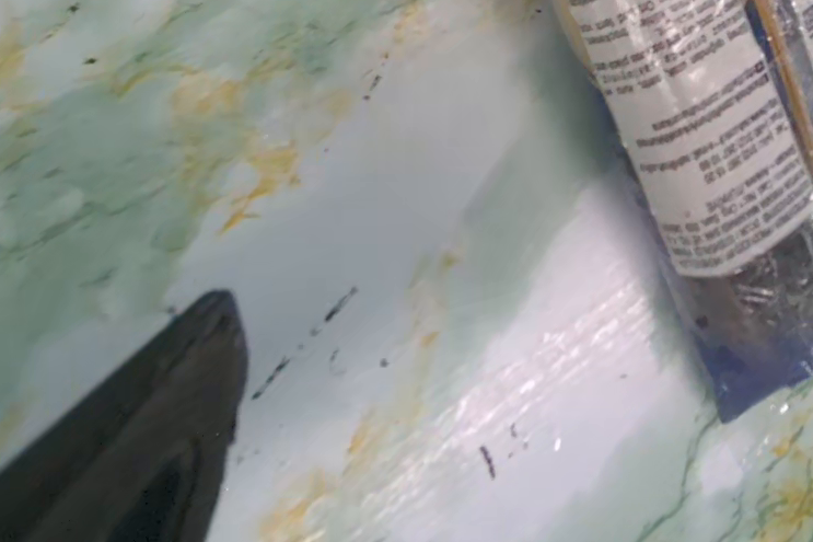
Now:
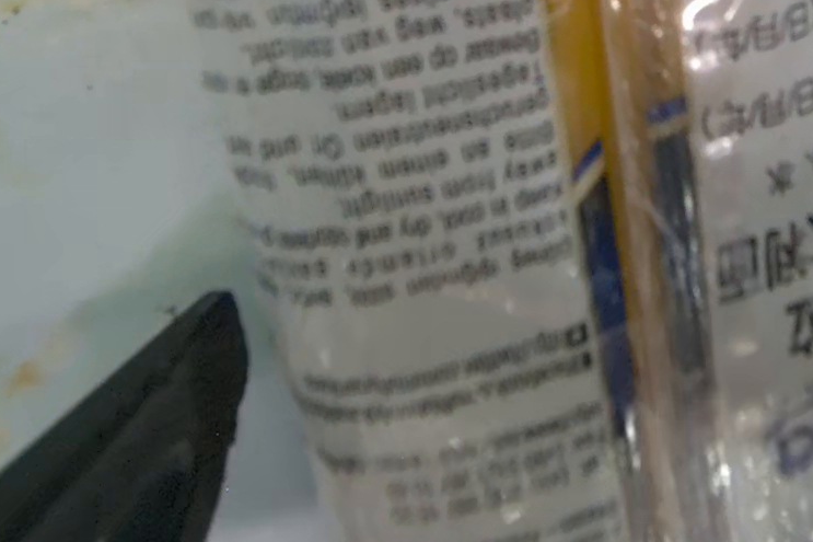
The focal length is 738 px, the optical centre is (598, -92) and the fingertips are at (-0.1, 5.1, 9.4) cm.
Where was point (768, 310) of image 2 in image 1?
out of view
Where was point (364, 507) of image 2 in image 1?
[692, 180]
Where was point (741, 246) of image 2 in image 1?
[810, 9]
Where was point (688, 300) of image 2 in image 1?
[797, 38]
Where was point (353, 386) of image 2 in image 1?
[677, 118]
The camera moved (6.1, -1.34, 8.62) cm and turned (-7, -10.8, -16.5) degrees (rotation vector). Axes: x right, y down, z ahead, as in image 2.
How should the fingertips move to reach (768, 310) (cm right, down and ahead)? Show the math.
Match in image 1: out of view, so can't triangulate
Depth ≈ 8.0 cm
Right of the camera ≈ 1.8 cm
Down from the camera ≈ 4.1 cm
Offset = (right, down, depth) − fingertips = (1.8, 4.1, 8.0) − (-0.1, 5.1, 9.4) = (1.9, -1.0, -1.4) cm
Is that point where the fingertips would close? maybe
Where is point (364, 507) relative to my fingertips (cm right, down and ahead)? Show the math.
Match in image 1: (692, 180)
Lens distortion: small
Without the rotation = (692, 180) rotated by (7, 10.8, 16.5) degrees = (761, 124)
Parallax in x = 761 − 364 = 397 px
Pixels from centre = 761 − 598 = 163 px
Depth = (focal length × move right − pixels from centre × move ahead) / parallax = (738 × 6.1 − 163 × 8.62) / 397 = (4501.8 − 1405.06) / 397 = 3096.74 / 397 = 7.8 cm
Right of the camera ≈ -2.5 cm
Down from the camera ≈ 5.9 cm
Offset = (right, down, depth) − fingertips = (-2.5, 5.9, 7.8) − (-0.1, 5.1, 9.4) = (-2.4, 0.8, -1.6) cm
Is that point where the fingertips would close? maybe
